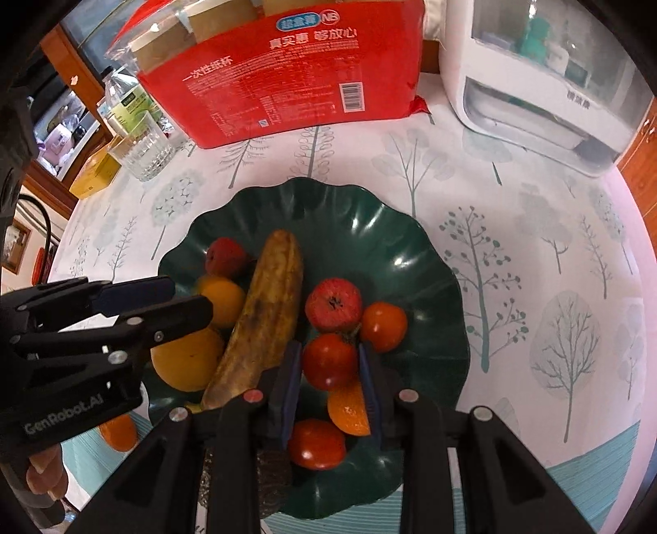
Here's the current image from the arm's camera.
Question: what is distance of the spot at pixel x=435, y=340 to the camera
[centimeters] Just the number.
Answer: 14

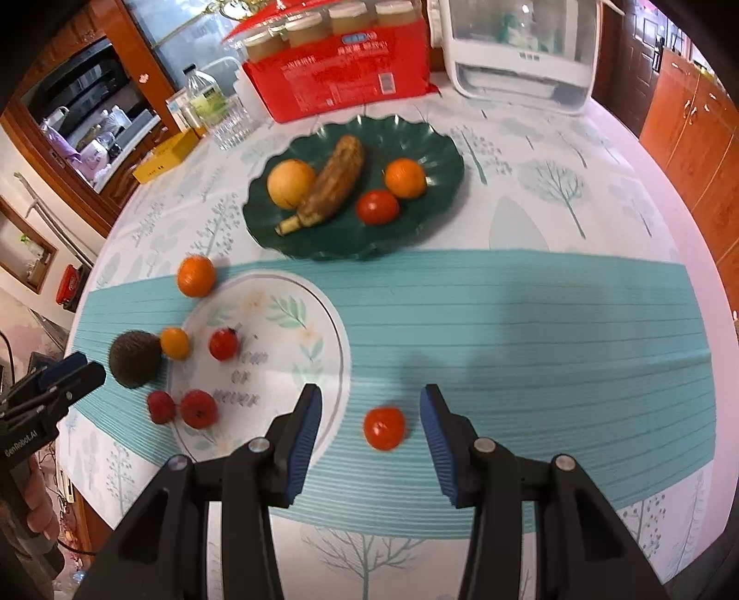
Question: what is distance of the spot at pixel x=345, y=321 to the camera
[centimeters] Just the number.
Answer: 23

